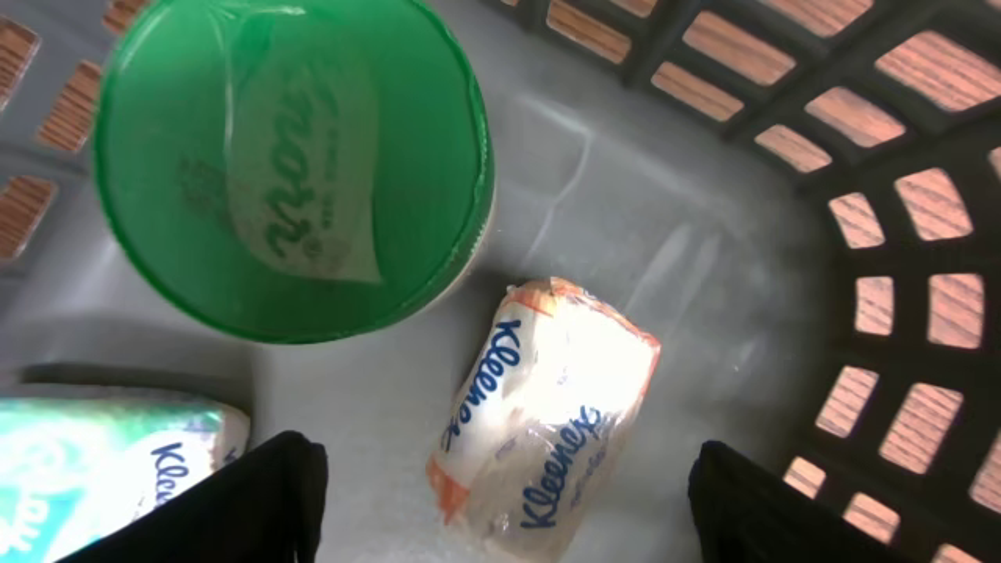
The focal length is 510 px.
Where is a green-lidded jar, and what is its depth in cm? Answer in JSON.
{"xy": [293, 155], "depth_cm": 8.5}
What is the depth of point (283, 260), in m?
0.086
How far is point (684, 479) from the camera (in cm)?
16.7
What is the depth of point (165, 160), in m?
0.084
